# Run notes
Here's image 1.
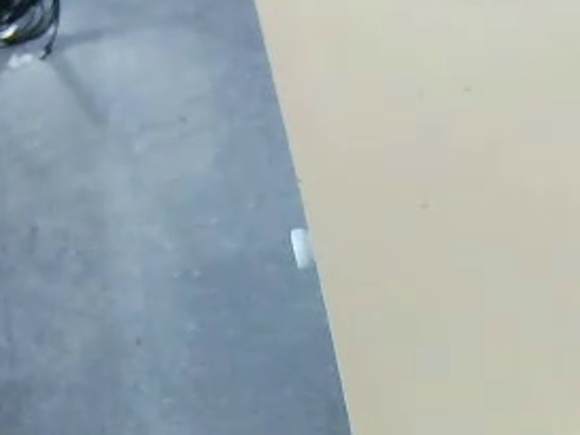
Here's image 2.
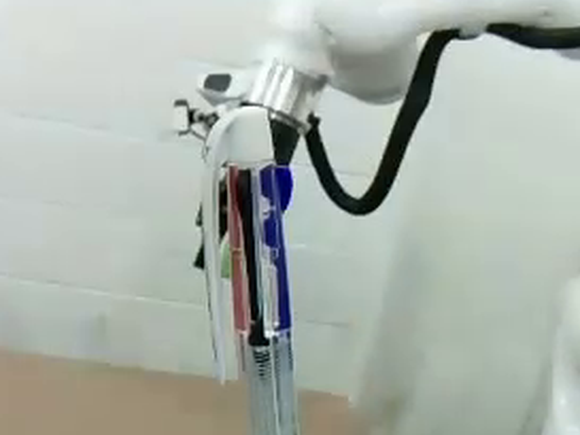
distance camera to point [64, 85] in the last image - 1652 millimeters
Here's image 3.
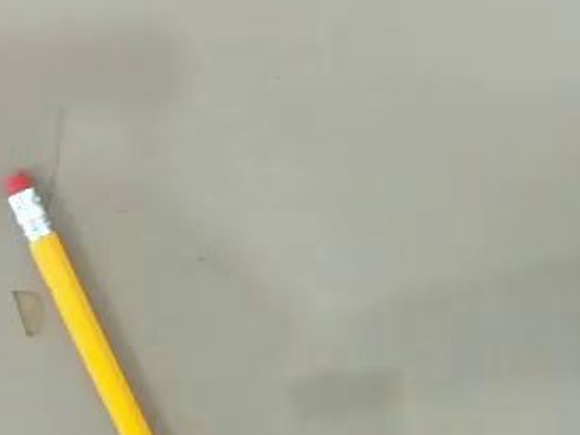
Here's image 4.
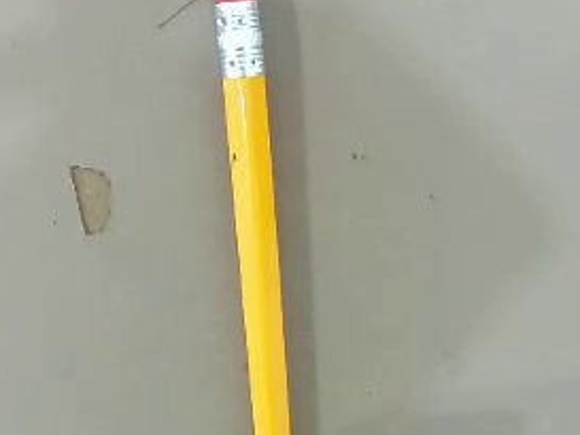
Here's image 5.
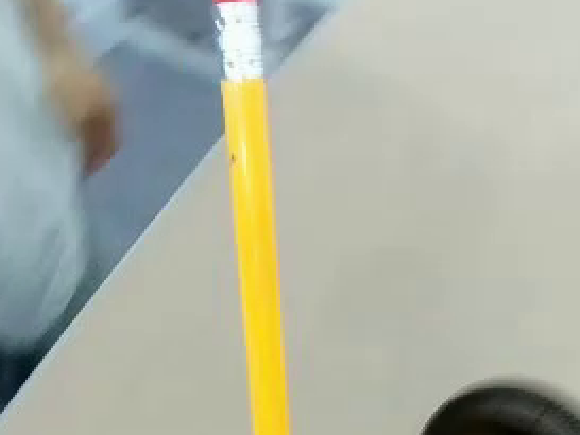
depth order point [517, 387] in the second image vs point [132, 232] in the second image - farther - Point [517, 387] in the second image
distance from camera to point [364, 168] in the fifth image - 471 millimeters
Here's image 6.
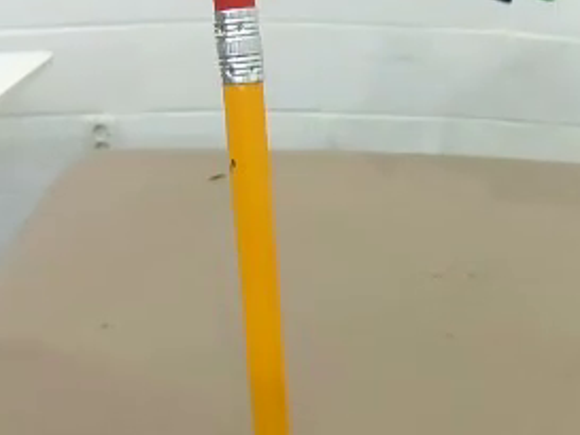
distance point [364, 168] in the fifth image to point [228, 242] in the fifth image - 100 millimeters
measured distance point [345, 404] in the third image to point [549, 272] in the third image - 70 millimeters
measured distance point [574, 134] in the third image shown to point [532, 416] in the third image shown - 83 millimeters
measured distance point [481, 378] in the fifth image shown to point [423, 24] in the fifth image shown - 289 millimeters
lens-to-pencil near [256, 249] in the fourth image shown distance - 131 millimeters
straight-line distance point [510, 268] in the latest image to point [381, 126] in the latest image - 1149 millimeters
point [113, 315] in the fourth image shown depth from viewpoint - 140 millimeters
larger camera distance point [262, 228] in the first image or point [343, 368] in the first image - Point [262, 228] in the first image
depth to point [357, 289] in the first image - 479 millimeters
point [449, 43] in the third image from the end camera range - 129 millimeters
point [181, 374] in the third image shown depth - 198 millimeters
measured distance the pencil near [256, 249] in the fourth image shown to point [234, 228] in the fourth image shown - 8 millimeters
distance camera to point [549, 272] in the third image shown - 213 millimeters
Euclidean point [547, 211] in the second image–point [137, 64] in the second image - 1097 millimeters
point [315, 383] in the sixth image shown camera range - 396 millimeters
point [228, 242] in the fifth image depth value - 431 millimeters
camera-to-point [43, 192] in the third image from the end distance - 133 millimeters
